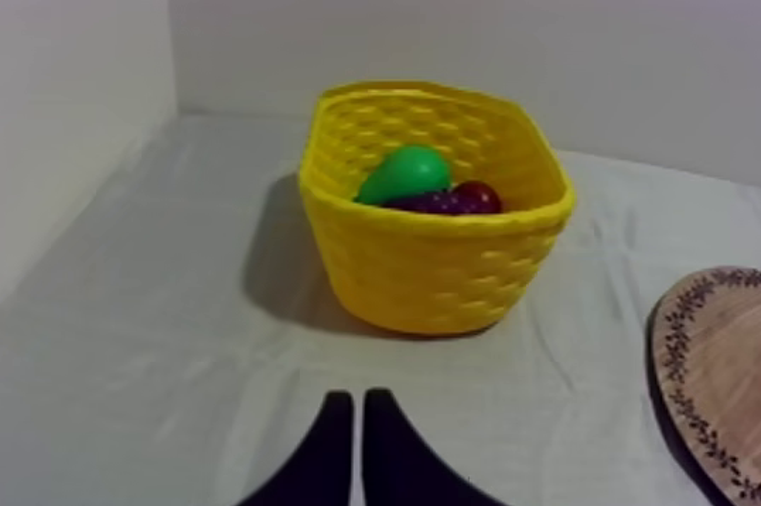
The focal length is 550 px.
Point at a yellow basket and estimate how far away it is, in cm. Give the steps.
Position in the image: (432, 272)
Edge pixels: (300, 183), (555, 236)
Size in the image = sqrt((555 - 300)**2 + (236 - 183)**2) = 260 px
Real size ~ 16.8 cm
Distance = focal length * real size / size in the image = 550 * 16.8 / 260 = 35.5 cm
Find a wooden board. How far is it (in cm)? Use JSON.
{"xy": [736, 318], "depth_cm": 38.2}
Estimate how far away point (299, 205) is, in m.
0.531
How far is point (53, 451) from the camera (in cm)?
31.2
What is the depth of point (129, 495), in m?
0.289
